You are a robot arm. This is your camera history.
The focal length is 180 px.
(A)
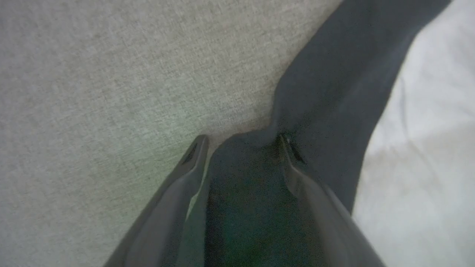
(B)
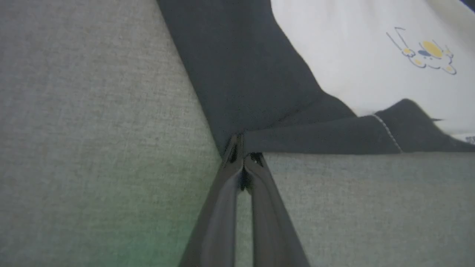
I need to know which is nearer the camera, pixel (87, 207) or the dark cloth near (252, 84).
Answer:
pixel (87, 207)
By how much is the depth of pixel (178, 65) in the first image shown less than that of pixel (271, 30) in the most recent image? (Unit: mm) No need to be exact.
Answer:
59
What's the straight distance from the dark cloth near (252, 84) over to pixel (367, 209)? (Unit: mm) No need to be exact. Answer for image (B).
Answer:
123
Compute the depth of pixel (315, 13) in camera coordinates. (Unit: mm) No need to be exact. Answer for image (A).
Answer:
91
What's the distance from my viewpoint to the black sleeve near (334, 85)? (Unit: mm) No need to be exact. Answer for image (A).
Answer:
103
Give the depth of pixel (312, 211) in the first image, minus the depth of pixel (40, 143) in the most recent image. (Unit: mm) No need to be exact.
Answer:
-33
